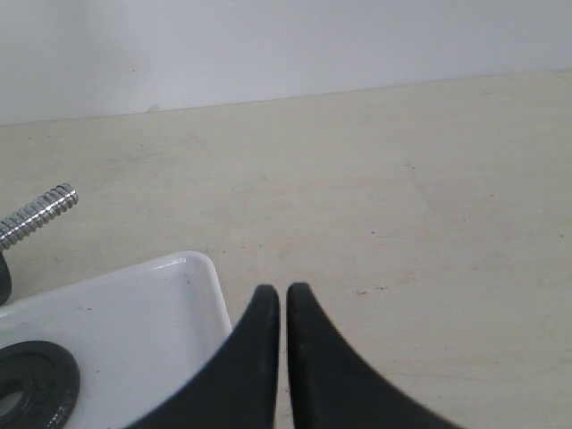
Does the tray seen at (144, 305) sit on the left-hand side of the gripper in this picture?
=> yes
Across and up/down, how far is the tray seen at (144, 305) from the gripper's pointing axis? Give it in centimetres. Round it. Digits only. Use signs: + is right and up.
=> -11, -14
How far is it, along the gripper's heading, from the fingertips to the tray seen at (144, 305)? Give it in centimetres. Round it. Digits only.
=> 21
